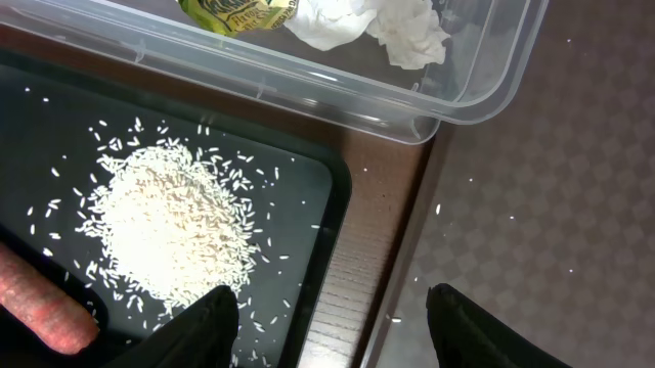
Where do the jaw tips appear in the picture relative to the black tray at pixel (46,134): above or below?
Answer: below
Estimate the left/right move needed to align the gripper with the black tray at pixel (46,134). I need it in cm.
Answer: 19.4 centimeters to the left
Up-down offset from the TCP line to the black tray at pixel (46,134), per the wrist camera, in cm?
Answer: 0.4 centimeters up
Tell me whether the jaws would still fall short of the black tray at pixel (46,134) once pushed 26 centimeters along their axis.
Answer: no
